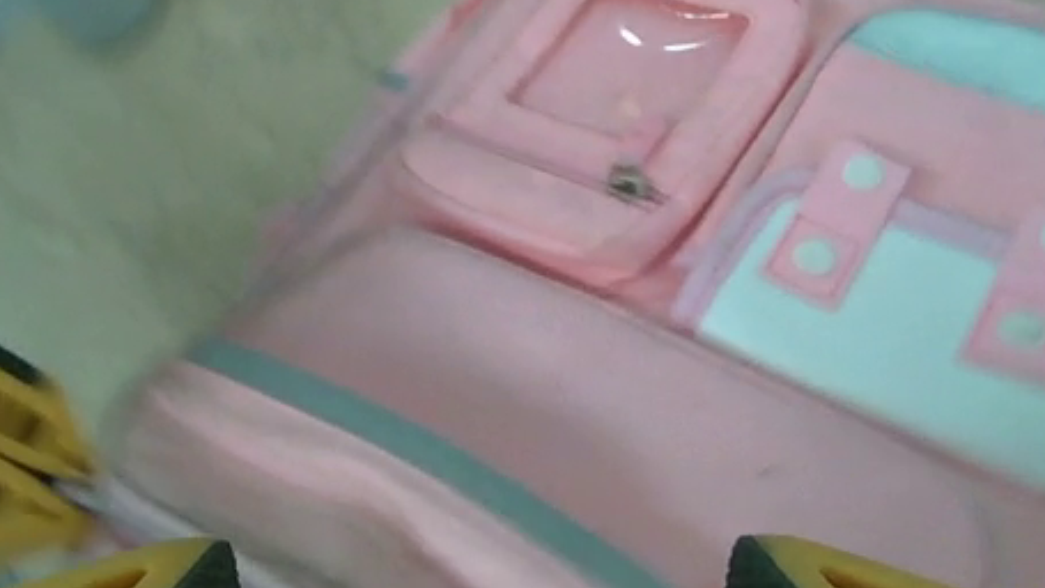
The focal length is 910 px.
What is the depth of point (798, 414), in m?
0.23
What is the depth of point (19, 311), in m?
0.50
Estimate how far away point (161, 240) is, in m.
0.49
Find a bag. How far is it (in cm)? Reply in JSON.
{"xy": [720, 235], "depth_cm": 28.4}
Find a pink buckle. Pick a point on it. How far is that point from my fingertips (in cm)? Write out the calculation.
Where the fingertips would meet: pixel (483, 578), depth ≈ 9.4 cm
Pink buckle: pixel (846, 205), depth ≈ 27.7 cm
Ahead = object depth - fingertip depth = 27.7 - 9.4 = 18.3 cm
Right of the fingertips ≈ 11.3 cm
Down from the fingertips ≈ -4.8 cm
Total distance = sqrt(ahead^2 + right^2 + down^2) = sqrt(18.3^2 + 11.3^2 + (-4.8)^2) = 22.0 cm
